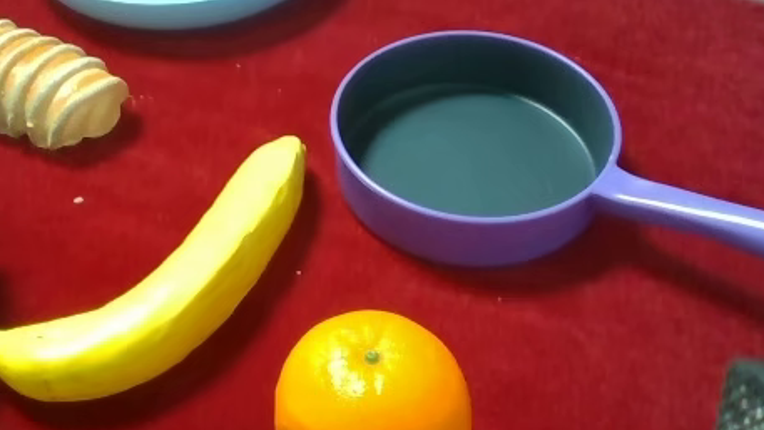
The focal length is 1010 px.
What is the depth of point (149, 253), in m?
0.504
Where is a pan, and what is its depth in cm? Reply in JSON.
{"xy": [478, 143], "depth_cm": 55.1}
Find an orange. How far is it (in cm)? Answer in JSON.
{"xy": [375, 414], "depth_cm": 36.3}
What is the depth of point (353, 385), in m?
0.369
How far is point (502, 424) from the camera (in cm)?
43.5
